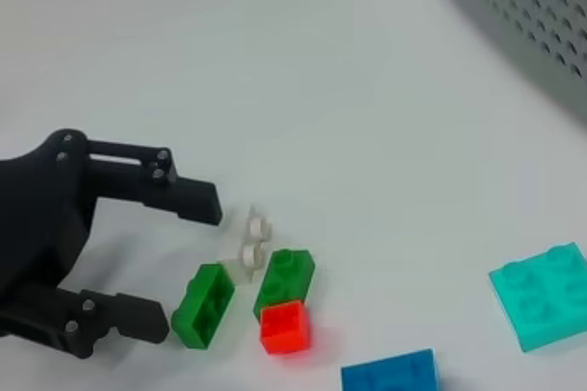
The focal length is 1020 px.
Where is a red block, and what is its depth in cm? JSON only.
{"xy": [285, 324], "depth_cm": 37.9}
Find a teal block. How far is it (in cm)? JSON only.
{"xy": [552, 297], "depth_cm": 34.6}
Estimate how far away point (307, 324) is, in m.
0.382
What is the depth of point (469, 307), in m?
0.369
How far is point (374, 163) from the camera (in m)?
0.448
